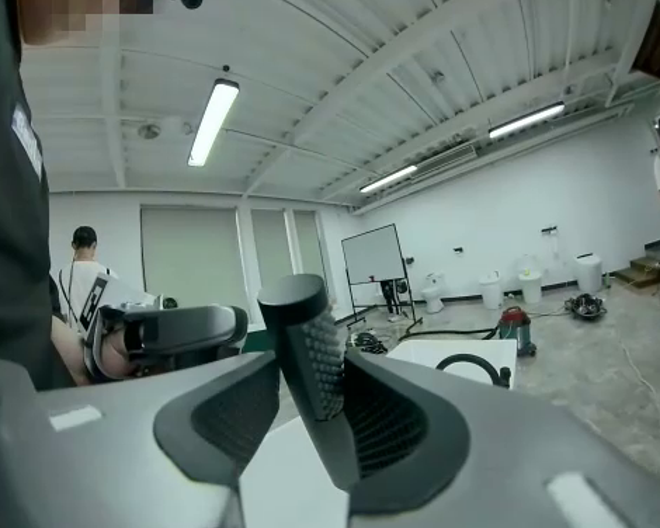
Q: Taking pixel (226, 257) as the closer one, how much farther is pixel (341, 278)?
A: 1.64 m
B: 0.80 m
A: A
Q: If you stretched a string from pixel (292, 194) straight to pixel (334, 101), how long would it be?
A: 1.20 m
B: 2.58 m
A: B
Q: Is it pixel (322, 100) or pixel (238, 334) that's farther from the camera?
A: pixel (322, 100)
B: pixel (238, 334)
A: A
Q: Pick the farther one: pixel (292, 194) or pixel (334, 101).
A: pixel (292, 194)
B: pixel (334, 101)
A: A
